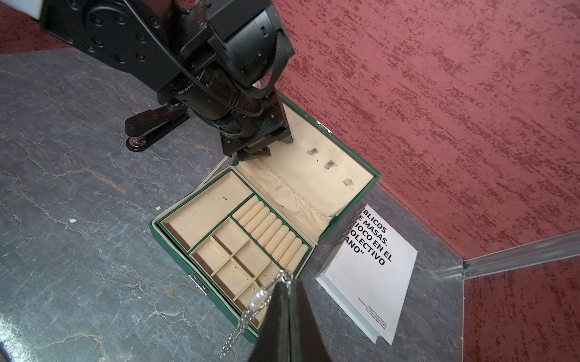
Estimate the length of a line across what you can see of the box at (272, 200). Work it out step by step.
Physical size ≈ 29.9 cm
Endpoints: (192, 280), (336, 138)
Apparent size = √((336 − 192)² + (280 − 138)²) = 202 px
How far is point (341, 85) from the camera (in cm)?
59.6
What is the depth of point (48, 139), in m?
0.37
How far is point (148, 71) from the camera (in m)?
0.16
